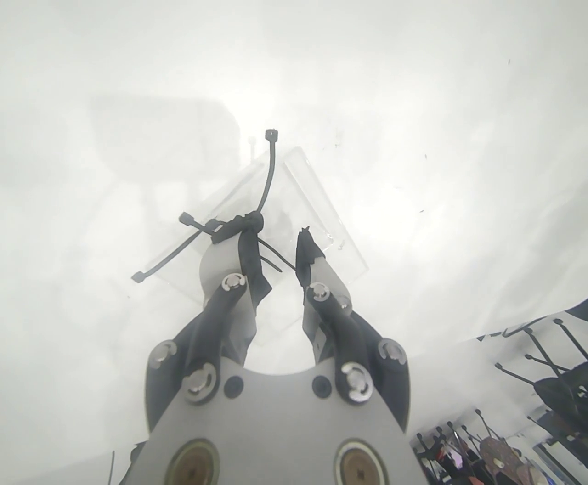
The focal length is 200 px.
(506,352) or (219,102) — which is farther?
(506,352)

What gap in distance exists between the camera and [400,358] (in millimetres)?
70

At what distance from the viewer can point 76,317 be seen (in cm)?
14.6

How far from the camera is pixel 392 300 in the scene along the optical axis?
22.9 cm

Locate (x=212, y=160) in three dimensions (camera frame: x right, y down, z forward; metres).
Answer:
(-0.043, -0.049, 0.125)

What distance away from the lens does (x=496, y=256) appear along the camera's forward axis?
0.797 feet

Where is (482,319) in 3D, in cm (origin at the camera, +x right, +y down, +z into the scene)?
(29.4, 11.6, 30.2)

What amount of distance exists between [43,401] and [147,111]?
0.806 feet

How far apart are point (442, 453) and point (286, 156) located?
4563mm

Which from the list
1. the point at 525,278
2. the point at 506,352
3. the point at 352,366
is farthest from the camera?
the point at 506,352

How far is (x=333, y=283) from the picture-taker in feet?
0.318

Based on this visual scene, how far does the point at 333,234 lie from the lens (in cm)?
17.2

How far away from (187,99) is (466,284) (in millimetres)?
339

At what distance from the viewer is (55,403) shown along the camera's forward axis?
0.569 feet

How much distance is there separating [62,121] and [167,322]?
0.143 m

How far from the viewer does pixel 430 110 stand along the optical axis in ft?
0.480

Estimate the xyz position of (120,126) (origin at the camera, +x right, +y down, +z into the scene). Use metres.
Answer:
(-0.085, -0.060, 0.107)

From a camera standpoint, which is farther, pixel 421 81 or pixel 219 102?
pixel 421 81

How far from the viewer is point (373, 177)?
0.518ft

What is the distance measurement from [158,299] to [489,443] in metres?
4.258

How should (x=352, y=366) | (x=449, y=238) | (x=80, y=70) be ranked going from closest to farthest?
(x=352, y=366), (x=80, y=70), (x=449, y=238)

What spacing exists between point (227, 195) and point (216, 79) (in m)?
0.062

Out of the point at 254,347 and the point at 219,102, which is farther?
the point at 254,347
